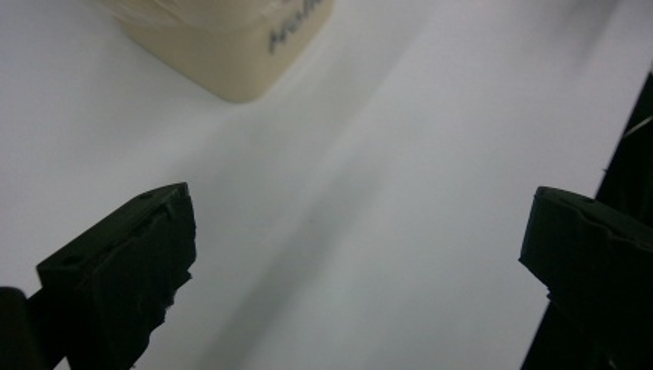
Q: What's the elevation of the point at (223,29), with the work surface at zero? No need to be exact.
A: 9 cm
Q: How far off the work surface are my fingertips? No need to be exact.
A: 13 cm
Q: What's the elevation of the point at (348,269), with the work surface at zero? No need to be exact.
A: 0 cm
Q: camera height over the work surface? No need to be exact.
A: 24 cm
